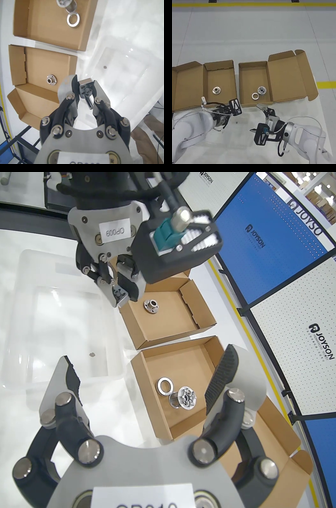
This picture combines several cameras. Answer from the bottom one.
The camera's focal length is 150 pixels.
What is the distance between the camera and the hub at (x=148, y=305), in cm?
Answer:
52.1 cm.
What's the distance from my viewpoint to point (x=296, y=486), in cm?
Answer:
37.1 cm.
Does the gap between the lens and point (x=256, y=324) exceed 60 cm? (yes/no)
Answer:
Yes.
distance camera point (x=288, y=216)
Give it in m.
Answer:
1.361 m.
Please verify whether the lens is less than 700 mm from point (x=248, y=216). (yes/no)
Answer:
No.
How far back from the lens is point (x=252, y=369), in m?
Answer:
0.088 m.
